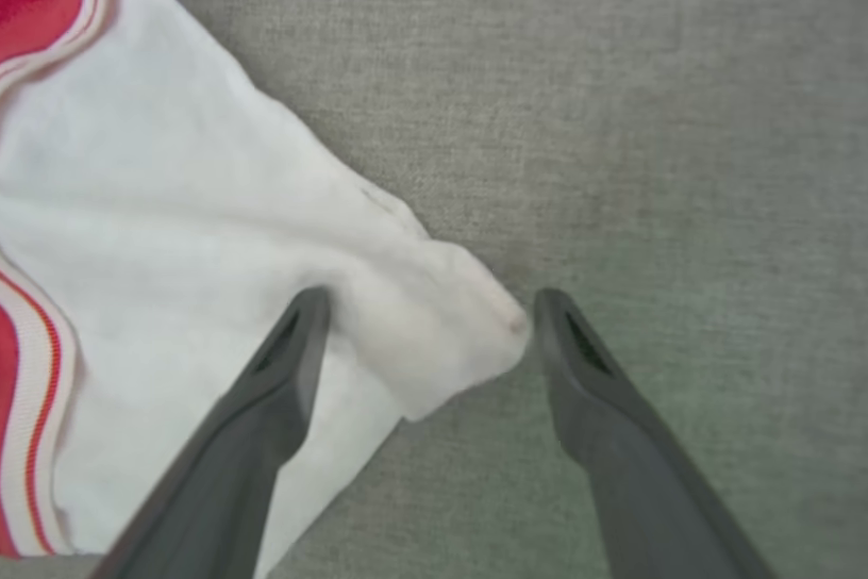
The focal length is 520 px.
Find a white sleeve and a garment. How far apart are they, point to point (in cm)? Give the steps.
White sleeve: at (171, 205), depth ≈ 12.1 cm
Garment: at (48, 213), depth ≈ 12.2 cm
Difference across the image ≈ 3.0 cm
Depth difference = 12.2 - 12.1 = 0.1 cm
Straight-line distance = sqrt(difference across the image^2 + depth difference^2) = sqrt(3.0^2 + 0.1^2) = 3.0 cm
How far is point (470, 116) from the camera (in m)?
0.119
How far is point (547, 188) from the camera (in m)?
0.116
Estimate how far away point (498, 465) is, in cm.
11.8
